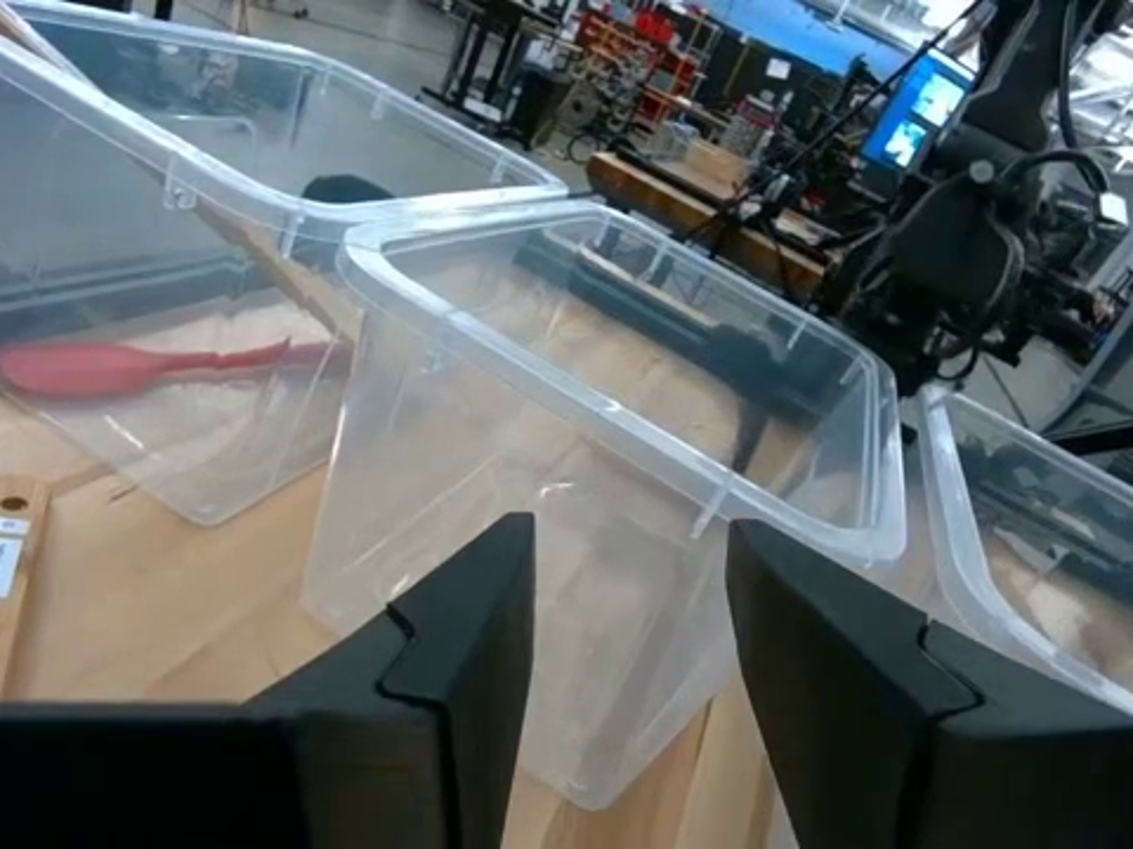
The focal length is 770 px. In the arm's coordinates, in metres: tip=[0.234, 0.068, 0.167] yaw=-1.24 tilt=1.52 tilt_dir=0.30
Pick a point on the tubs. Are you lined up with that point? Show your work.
Tubs: pixel (607, 310)
Where the gripper would land, going straight down: below the image
Offset right in the image ~ 0.035 m
Offset up in the image ~ 0.348 m
Image right, in the arm's axes = (cos(yaw), sin(yaw)) = (cos(-1.24), sin(-1.24)) = (0.325, -0.946)
Image up, in the arm's axes = (-sin(yaw), cos(yaw)) = (0.946, 0.325)
Move = offset right * image right + offset up * image up = 0.035 * (0.325, -0.946) + 0.348 * (0.946, 0.325) = (0.341, 0.080) m
Target = tip + move = (0.234, 0.068) + (0.341, 0.080) = (0.575, 0.148) m
Length of the move = sqrt(0.341**2 + 0.080**2) = 0.350 m
Lined up (within 0.02 m)? 0.350 >= 0.02, so no
